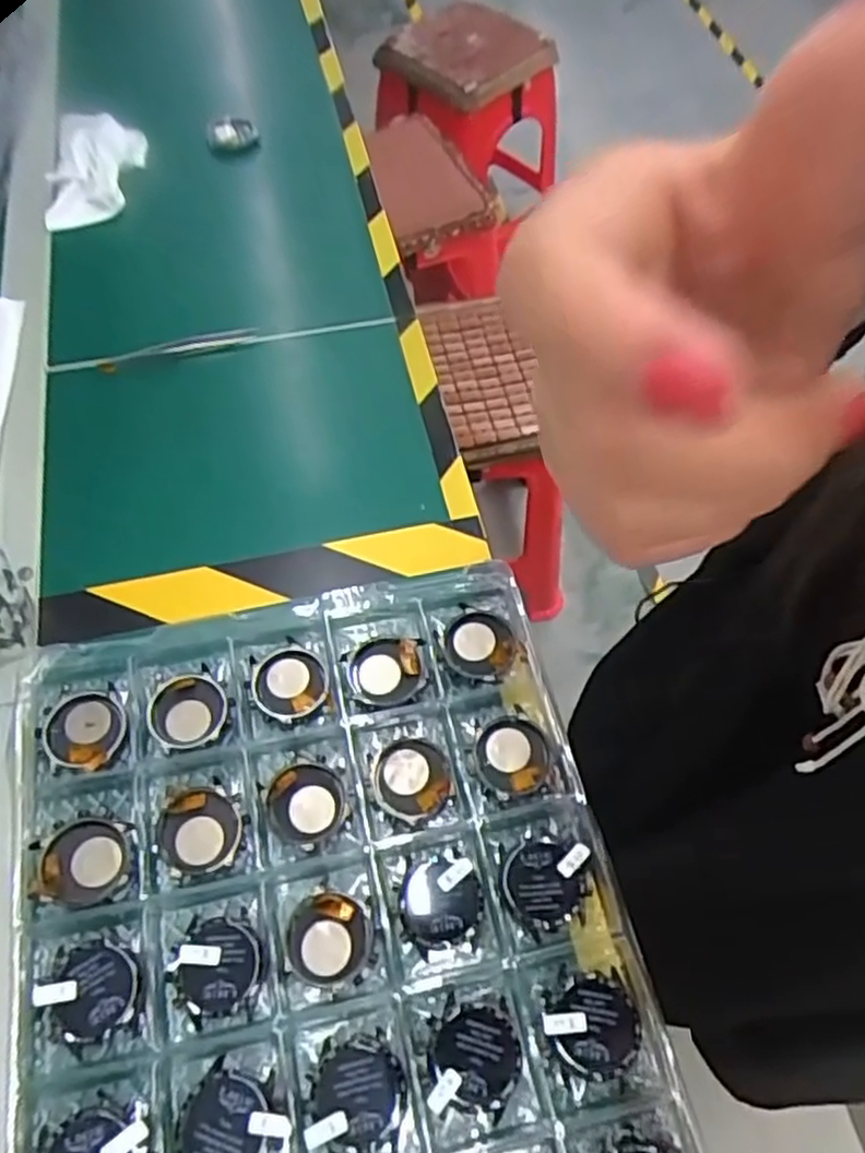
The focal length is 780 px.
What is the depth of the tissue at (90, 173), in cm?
73.6
